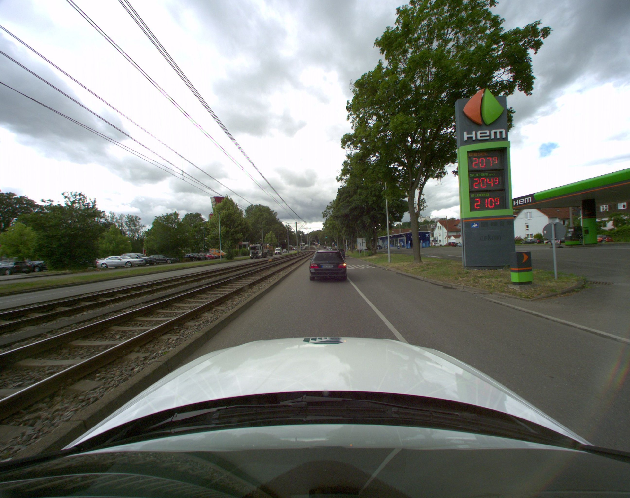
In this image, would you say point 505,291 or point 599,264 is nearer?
point 505,291

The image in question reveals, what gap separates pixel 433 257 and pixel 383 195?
6.90 meters

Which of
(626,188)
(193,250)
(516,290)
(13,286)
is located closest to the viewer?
(516,290)

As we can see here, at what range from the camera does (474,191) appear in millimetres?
10474

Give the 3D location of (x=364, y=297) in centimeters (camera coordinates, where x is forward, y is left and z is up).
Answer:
(720, -138, -150)

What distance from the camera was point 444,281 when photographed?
9.26 metres

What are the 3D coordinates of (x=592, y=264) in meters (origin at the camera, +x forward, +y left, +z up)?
(10.36, -11.99, -0.72)

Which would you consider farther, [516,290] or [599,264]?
[599,264]

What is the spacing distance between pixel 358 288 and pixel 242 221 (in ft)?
126

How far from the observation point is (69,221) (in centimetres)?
2185

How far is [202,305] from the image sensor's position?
6670mm

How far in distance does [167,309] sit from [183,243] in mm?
37054

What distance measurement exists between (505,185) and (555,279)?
447 cm

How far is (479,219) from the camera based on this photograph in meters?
10.2

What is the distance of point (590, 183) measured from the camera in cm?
1850

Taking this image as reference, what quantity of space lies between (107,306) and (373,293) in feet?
26.1

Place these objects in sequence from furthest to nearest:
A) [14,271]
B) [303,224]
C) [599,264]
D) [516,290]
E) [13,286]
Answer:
[303,224] → [14,271] → [13,286] → [599,264] → [516,290]

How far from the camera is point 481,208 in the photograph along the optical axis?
10411mm

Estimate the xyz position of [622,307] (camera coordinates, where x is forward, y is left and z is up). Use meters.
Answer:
(5.06, -6.50, -1.28)

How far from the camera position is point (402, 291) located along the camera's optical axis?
8.14 meters

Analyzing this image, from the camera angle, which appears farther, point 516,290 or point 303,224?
point 303,224

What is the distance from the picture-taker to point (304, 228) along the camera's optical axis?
52073 mm

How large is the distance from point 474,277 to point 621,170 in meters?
18.5
